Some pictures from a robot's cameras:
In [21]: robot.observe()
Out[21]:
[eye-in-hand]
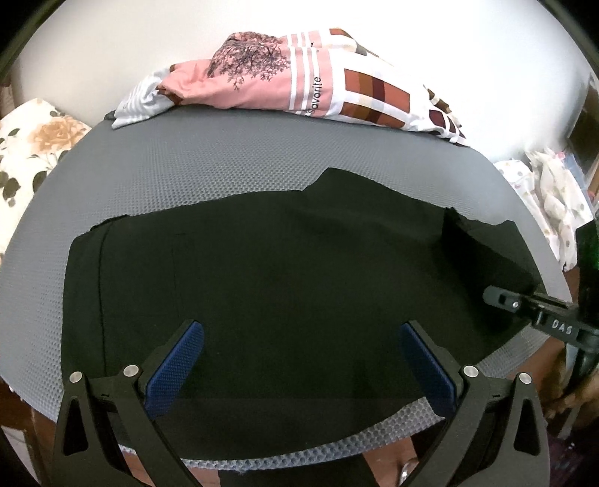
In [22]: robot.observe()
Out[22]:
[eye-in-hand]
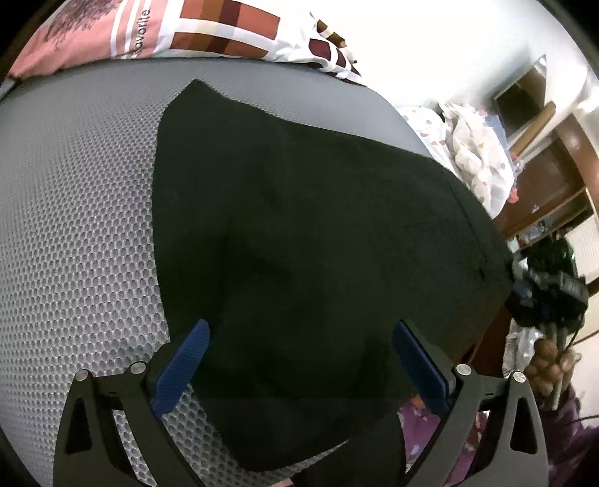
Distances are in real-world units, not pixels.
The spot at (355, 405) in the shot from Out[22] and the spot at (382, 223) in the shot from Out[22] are 14.3cm apart.
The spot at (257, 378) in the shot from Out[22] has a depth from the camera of 10.9cm.
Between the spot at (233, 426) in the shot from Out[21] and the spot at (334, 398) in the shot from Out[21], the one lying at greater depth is the spot at (334, 398) in the shot from Out[21].
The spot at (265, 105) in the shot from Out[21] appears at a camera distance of 34.5cm.
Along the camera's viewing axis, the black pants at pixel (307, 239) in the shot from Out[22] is 15.4cm out.
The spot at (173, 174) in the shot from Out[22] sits 13.8cm from the camera.
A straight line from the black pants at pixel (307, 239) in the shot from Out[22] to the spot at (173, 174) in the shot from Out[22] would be 10.7cm long.
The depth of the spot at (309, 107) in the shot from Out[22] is 27.0cm.
